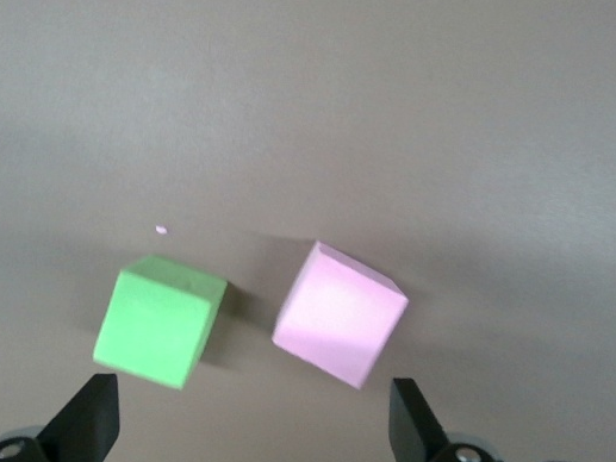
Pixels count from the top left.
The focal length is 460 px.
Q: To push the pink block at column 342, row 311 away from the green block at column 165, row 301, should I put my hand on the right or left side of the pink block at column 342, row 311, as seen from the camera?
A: left
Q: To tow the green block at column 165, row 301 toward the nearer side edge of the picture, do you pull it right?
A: no
